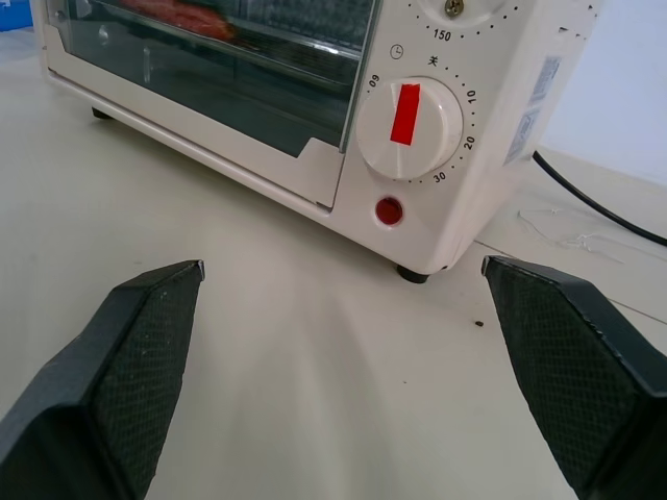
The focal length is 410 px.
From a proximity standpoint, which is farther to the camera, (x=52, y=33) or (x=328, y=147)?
(x=52, y=33)

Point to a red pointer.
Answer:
(409, 125)

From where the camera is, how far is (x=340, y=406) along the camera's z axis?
0.156 m

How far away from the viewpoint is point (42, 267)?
19.1cm

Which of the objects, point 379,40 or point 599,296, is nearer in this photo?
point 599,296

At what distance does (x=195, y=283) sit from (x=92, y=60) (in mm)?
258

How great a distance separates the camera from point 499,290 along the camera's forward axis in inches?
3.80

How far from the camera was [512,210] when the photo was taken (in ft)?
1.064

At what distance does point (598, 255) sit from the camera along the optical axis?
289 mm

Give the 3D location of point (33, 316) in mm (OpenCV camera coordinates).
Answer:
(-122, 28, 169)

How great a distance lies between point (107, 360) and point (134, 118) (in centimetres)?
25.2

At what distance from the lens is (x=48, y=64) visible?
299 millimetres

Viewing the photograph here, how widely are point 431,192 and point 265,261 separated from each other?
9.8 centimetres

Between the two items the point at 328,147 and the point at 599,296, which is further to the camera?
the point at 328,147

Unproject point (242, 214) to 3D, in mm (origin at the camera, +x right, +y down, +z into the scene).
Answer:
(-55, -23, 263)

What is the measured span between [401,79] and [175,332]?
5.00 inches

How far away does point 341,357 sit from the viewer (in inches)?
7.08

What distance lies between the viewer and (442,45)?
164mm
